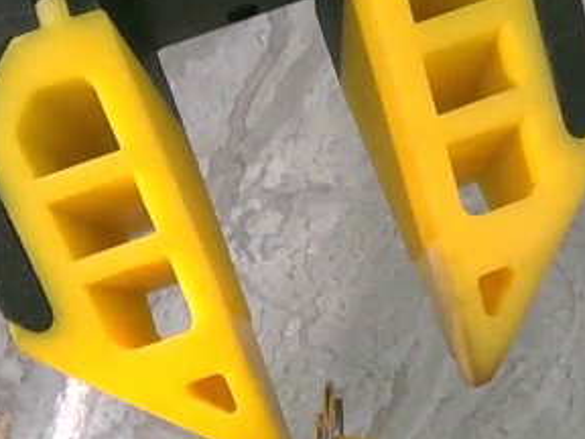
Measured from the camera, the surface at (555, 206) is 10.0 cm away.
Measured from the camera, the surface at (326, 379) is 24.0 cm away.
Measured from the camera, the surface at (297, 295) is 25.4 cm away.
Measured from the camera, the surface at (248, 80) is 30.2 cm away.
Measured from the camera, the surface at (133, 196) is 10.1 cm away.
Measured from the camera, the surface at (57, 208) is 9.7 cm away.
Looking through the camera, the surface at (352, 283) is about 25.6 cm away.
